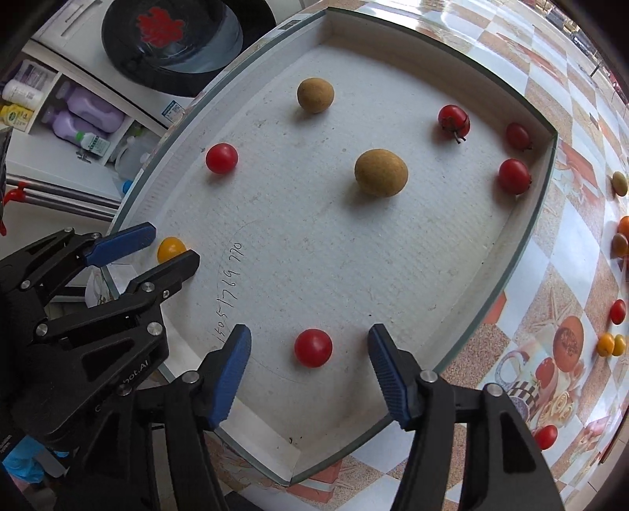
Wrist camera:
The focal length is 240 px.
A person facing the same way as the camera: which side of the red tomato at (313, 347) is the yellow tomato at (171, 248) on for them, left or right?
Left
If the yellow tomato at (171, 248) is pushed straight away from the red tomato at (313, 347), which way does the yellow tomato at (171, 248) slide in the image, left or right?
Left
